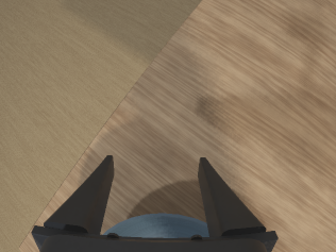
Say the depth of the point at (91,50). 136.5 cm.
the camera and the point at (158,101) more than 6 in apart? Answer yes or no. Yes.
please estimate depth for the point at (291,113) 29.6 cm.
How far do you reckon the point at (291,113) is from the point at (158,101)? 17.7 cm.
